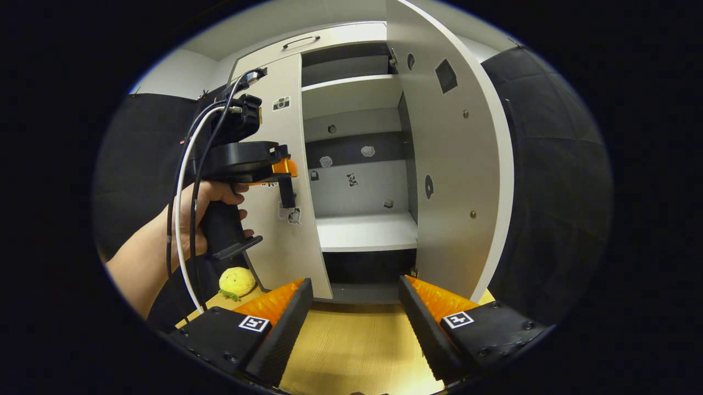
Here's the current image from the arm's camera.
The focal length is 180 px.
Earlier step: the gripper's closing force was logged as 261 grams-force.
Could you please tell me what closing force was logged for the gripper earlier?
261 grams-force
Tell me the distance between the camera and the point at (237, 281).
~0.485 meters
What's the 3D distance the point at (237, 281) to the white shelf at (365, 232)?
~0.520 meters
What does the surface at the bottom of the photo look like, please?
Light wood
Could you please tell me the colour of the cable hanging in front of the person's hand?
White
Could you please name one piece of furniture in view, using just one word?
Cabinet
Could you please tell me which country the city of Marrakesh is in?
Marrakesh is in Morocco.
